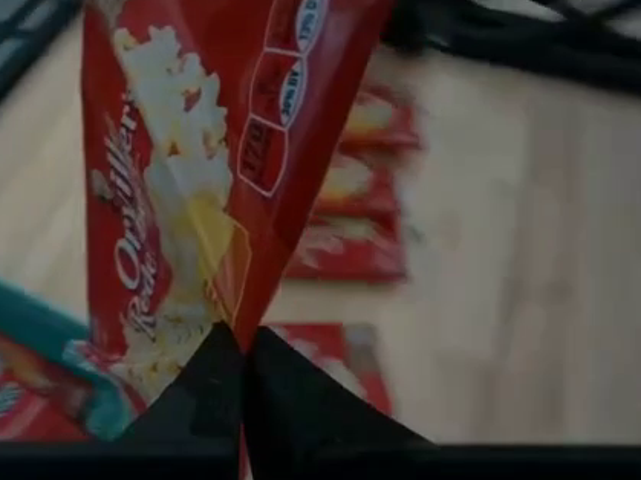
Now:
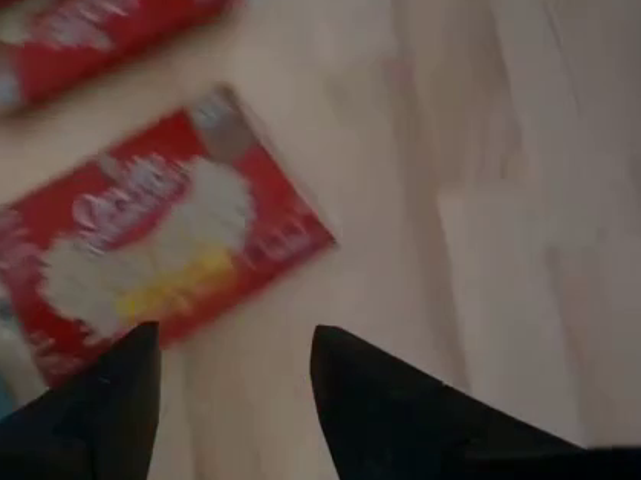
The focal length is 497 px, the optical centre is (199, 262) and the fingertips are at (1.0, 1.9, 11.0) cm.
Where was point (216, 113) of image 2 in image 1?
[361, 339]
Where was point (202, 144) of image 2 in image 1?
[344, 353]
